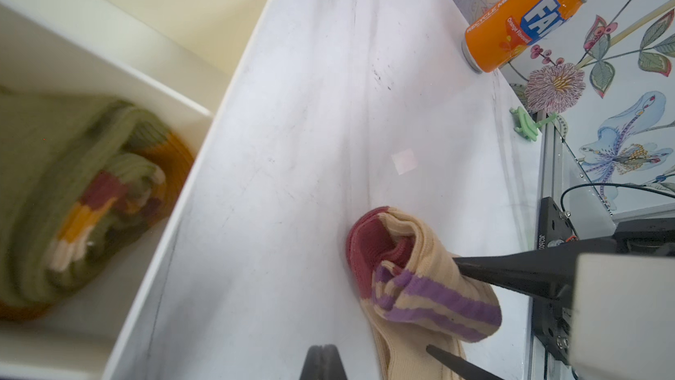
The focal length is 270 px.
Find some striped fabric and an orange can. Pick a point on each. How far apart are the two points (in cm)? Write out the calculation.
Striped fabric: at (415, 290), depth ≈ 15.2 cm
Orange can: at (545, 0), depth ≈ 29.6 cm
Gap across the image ≈ 31.6 cm
Depth gap = 29.6 - 15.2 = 14.4 cm
Straight-line distance = sqrt(gap across the image^2 + depth gap^2) = sqrt(31.6^2 + 14.4^2) = 34.7 cm
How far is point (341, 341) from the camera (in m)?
0.170
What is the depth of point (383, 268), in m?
0.167
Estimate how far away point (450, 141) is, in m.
0.300
